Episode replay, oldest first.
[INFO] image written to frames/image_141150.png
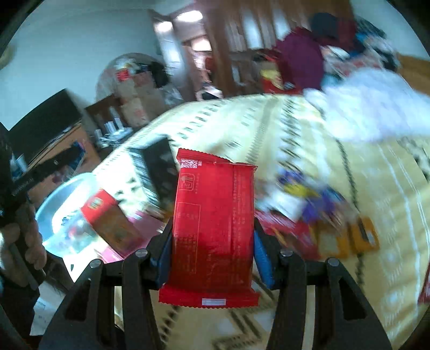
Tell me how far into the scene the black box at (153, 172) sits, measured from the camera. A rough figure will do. The black box at (153, 172) sits about 38 centimetres away.
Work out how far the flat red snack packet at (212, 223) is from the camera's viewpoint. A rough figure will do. The camera is 10 centimetres from the flat red snack packet at (212, 223).
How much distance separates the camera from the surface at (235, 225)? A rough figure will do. That's 10 centimetres.
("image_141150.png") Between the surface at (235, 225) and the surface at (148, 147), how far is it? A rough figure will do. Looks like 32 centimetres.
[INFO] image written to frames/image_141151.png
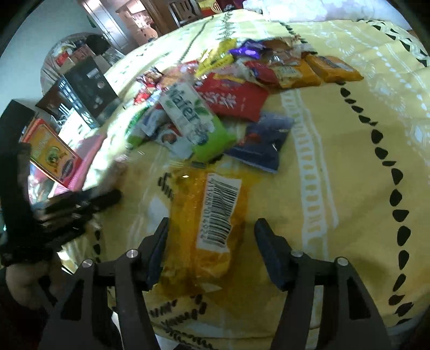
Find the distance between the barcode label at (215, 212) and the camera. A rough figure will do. Depth: 11 centimetres.
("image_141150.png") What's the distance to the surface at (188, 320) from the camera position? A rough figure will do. It's 21 centimetres away.
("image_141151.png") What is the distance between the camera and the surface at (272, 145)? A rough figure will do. Somewhere near 13 centimetres.
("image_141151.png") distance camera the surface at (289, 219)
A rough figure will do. About 11 centimetres from the camera.
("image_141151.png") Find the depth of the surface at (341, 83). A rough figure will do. Estimated at 15 centimetres.
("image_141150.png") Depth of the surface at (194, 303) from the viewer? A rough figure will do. I'd estimate 8 centimetres.
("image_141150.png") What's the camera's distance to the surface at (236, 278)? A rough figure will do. Estimated at 9 centimetres.
